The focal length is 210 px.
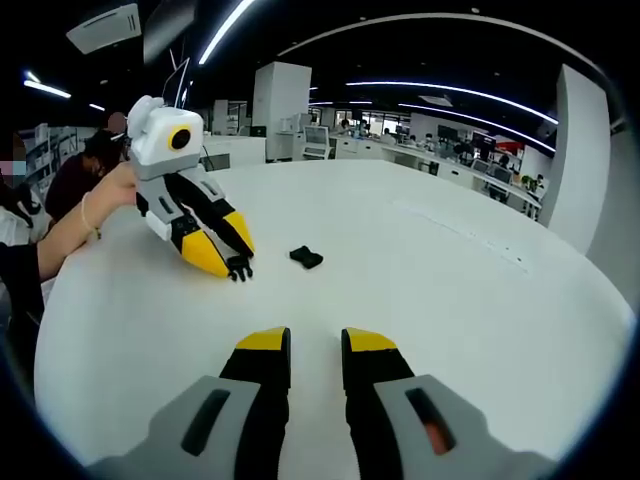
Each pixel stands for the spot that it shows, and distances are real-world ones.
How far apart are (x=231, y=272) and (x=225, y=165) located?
2.004m

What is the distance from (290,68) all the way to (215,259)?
17.821 feet

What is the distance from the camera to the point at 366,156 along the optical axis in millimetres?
2769

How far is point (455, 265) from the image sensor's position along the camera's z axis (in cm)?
21.5

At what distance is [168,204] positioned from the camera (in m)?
0.164

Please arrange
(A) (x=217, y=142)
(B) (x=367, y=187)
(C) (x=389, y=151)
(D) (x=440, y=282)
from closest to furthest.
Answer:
(D) (x=440, y=282)
(B) (x=367, y=187)
(A) (x=217, y=142)
(C) (x=389, y=151)

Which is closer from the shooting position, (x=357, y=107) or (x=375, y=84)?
(x=375, y=84)

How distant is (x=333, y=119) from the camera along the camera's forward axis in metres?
5.544

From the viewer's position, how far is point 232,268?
189 millimetres

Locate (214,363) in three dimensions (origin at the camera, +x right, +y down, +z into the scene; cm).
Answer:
(-6.8, 8.1, 10.5)

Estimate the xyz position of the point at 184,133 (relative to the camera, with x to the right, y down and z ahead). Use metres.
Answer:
(-0.135, -0.105, 0.160)

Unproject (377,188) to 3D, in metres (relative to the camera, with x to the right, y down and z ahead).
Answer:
(0.141, -0.119, 0.483)

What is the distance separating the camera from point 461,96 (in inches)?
123.62

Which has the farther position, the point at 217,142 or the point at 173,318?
the point at 217,142

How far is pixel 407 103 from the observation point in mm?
4564

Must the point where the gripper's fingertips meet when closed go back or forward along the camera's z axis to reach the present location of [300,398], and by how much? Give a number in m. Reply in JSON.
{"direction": "back", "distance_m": 0.037}

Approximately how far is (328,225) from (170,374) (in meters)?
0.245

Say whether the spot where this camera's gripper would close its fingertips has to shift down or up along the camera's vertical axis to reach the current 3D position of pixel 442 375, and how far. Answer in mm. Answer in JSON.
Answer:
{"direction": "down", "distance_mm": 37}

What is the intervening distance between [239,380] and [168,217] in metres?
0.163

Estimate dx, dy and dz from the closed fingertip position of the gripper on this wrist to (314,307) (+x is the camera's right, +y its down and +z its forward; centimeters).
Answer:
(-1.5, -0.1, 3.1)

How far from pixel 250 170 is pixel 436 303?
56.7 cm

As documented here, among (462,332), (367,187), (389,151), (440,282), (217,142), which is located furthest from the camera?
(389,151)

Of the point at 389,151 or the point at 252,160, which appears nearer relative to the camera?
the point at 252,160

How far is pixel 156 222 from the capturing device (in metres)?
0.154

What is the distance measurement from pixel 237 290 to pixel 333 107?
21.639 ft

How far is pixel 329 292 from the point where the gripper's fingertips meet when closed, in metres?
0.047

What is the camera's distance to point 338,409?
0.276 feet
